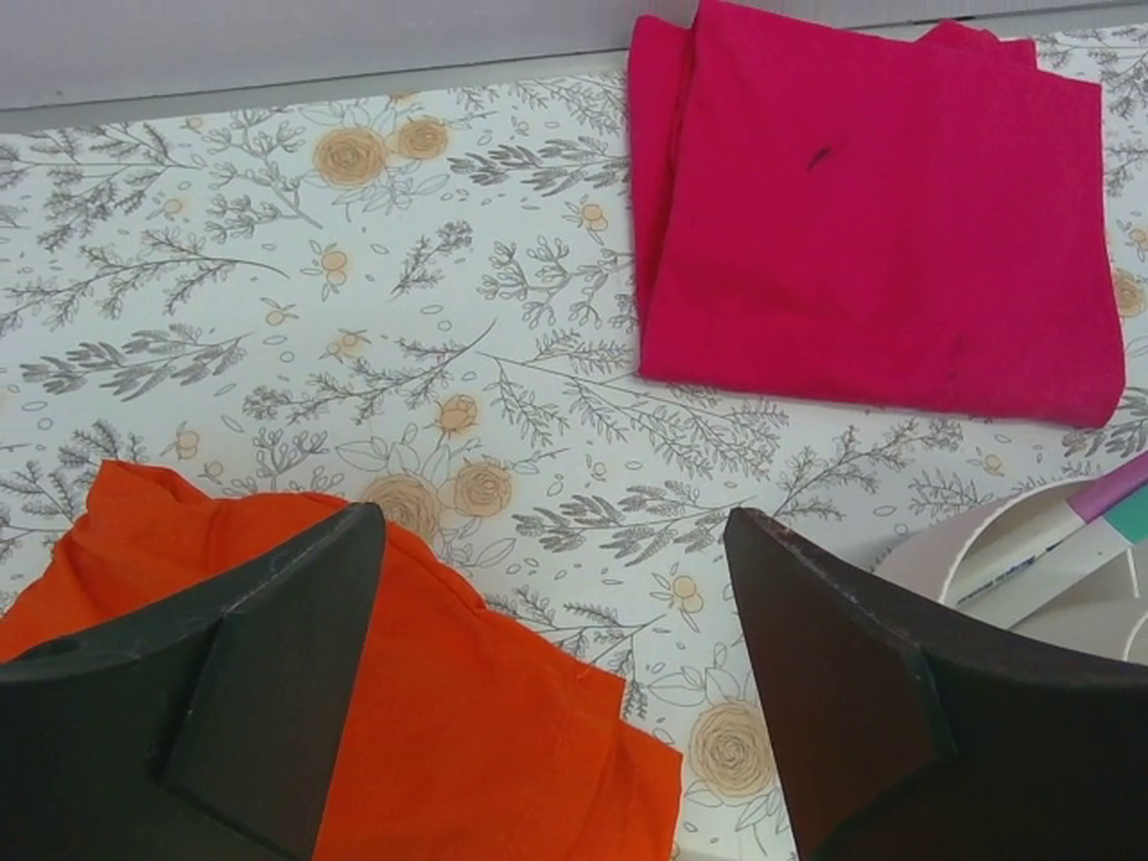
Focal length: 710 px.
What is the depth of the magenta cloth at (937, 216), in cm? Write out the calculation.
Real size ≈ 25.2 cm
Endpoints: (634, 187), (1103, 233)
Apparent size = √((1103 - 634)² + (233 - 187)²) = 471 px
Distance from the camera = focal length · real size / apparent size = 710 · 25.2 / 471 = 38.0 cm
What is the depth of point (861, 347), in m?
0.343
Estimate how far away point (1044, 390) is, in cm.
34.1
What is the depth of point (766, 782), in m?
0.298
